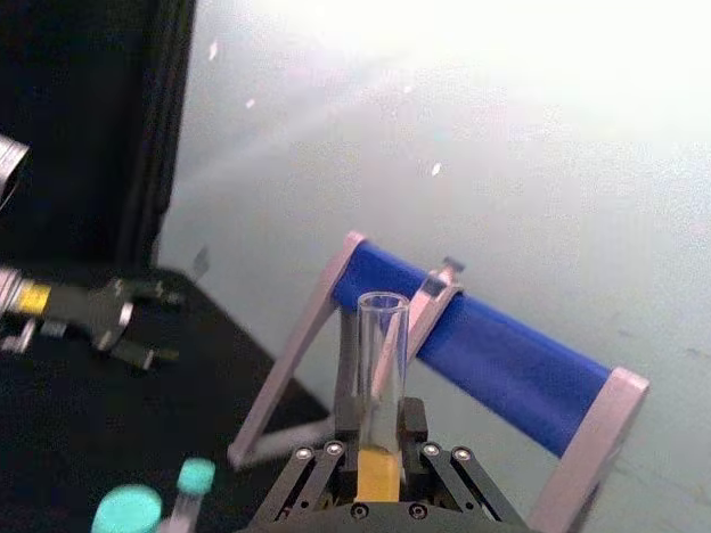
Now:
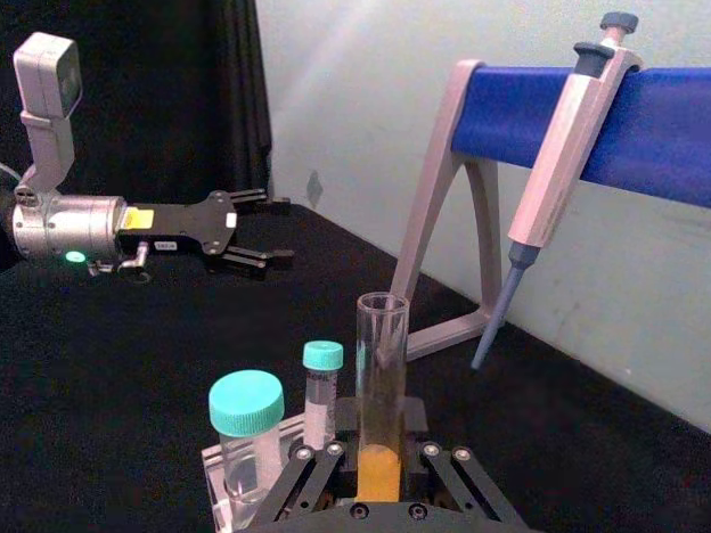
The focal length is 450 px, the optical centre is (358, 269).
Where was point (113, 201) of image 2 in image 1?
[11, 276]
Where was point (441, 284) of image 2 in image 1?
[305, 390]
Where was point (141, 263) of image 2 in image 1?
[24, 348]
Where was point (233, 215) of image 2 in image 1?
[128, 309]
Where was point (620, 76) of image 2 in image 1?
[449, 298]
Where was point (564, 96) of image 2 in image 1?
[413, 302]
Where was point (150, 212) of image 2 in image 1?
[45, 292]
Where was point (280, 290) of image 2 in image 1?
[150, 371]
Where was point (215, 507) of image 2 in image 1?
out of view
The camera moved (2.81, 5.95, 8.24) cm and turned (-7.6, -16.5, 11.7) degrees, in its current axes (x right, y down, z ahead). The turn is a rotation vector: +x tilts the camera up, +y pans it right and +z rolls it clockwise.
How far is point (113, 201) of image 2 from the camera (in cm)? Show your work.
In image 1: (11, 276)
Lens distortion: small
Corrected for the turn = (11, 276) rotated by (7.6, 16.5, -11.7) degrees = (185, 267)
Disparity in x = 185 − 113 = 72 px
Pixels from centre = 185 − 358 = -173 px
Depth = (focal length × move right − pixels from centre × move ahead) ÷ disparity = (450 × 2.81 − (-173) × 8.24) ÷ 72 = (1264.5 − (-1425.52)) ÷ 72 = 2690.02 ÷ 72 = 37.4 cm
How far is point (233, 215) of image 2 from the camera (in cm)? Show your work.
In image 1: (128, 309)
Lens distortion: small
Corrected for the turn = (128, 309) rotated by (7.6, 16.5, -11.7) degrees = (280, 277)
Disparity in y = 277 − 215 = 62 px
Pixels from centre = 277 − 269 = 8 px
Depth = (focal length × move down − pixels from centre × move ahead) ÷ disparity = (450 × 5.95 − 8 × 8.24) ÷ 62 = (2677.5 − 65.92) ÷ 62 = 2611.58 ÷ 62 = 42.1 cm
